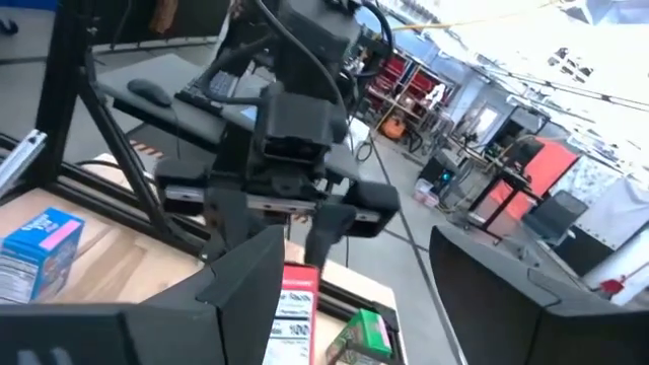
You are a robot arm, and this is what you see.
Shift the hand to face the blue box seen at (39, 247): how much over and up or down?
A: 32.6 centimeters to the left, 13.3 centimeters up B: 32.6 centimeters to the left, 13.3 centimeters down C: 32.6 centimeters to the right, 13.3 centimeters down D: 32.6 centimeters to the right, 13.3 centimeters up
B: 32.6 centimeters to the left, 13.3 centimeters down
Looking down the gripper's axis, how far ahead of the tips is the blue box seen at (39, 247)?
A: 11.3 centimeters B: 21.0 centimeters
B: 21.0 centimeters
